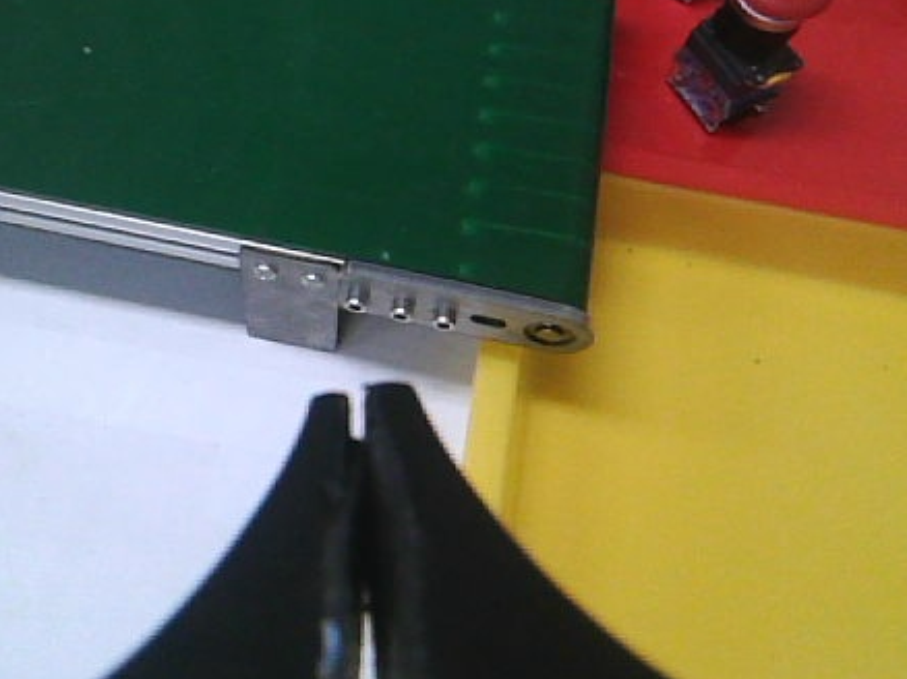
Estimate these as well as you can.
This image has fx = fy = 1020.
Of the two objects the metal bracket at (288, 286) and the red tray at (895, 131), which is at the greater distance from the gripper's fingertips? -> The red tray.
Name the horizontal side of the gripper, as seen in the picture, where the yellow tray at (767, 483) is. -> Right.
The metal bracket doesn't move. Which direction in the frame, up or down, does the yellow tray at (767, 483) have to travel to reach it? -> Up.
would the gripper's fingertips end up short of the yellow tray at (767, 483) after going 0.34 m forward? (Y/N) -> N.
